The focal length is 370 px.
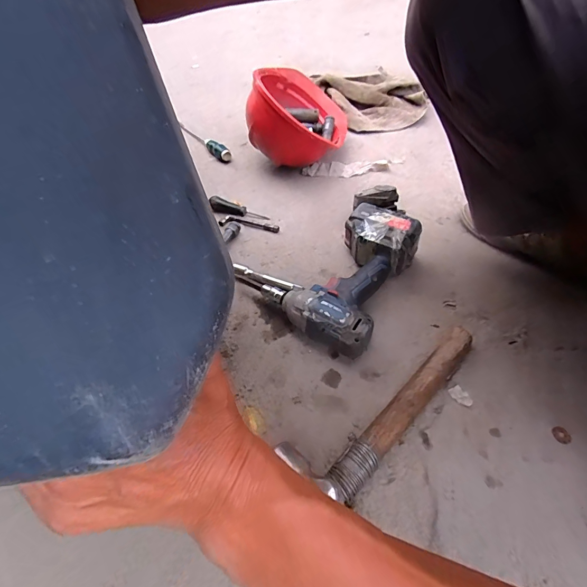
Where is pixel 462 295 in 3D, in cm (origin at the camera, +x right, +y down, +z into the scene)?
(26.3, 0.2, 56.8)

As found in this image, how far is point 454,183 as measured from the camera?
758 millimetres

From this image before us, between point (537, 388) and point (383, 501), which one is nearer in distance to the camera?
point (383, 501)

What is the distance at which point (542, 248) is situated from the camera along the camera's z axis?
1.906 feet

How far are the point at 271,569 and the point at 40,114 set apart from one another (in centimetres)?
20.9

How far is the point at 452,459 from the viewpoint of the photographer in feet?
1.362

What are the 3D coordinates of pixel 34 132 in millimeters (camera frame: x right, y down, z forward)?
(-73, -46, 103)

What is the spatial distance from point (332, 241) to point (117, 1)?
55.4cm

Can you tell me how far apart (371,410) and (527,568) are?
0.654 ft

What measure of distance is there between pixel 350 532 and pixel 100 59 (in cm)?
21.5

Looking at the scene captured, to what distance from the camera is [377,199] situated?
0.639m

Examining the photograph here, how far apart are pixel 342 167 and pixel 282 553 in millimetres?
764

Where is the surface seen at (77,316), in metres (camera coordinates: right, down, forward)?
(-0.065, 0.007, 0.112)

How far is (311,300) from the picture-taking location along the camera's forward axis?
501 mm

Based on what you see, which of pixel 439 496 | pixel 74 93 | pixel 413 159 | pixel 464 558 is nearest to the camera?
pixel 74 93

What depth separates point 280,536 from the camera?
0.587 feet

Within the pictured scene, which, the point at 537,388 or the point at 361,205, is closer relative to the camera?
the point at 537,388

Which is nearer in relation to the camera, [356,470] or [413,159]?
[356,470]

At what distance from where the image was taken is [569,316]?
21.16 inches

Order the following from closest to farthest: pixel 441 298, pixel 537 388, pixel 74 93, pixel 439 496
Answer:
pixel 74 93 < pixel 439 496 < pixel 537 388 < pixel 441 298

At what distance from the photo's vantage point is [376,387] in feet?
1.569

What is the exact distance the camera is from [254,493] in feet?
0.621

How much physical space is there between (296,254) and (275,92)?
428 millimetres
